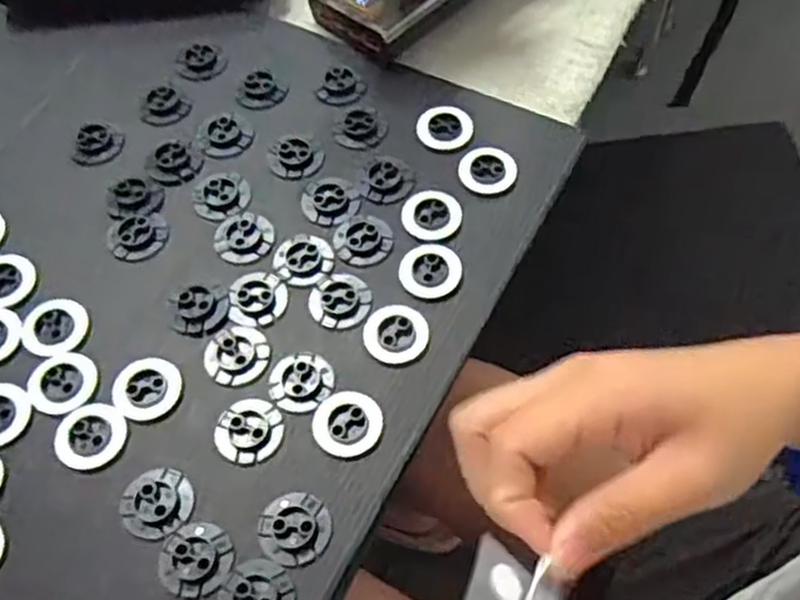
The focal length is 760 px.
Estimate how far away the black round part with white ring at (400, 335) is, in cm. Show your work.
Edges: (362, 335), (429, 335)
True size ≈ 3.0 cm
Apparent size = 429 - 362 = 67 px
Distance = focal length · true size / apparent size = 760 · 3.0 / 67 = 34.0 cm
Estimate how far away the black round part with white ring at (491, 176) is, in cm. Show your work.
Edges: (457, 171), (517, 171)
True size ≈ 3.0 cm
Apparent size = 517 - 457 = 60 px
Distance = focal length · true size / apparent size = 760 · 3.0 / 60 = 38.0 cm
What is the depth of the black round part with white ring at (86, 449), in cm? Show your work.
Edges: (54, 437), (127, 437)
True size ≈ 3.0 cm
Apparent size = 127 - 54 = 73 px
Distance = focal length · true size / apparent size = 760 · 3.0 / 73 = 31.2 cm
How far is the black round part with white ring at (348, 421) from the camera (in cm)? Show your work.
Edges: (311, 425), (383, 425)
True size ≈ 3.0 cm
Apparent size = 383 - 311 = 72 px
Distance = focal length · true size / apparent size = 760 · 3.0 / 72 = 31.7 cm
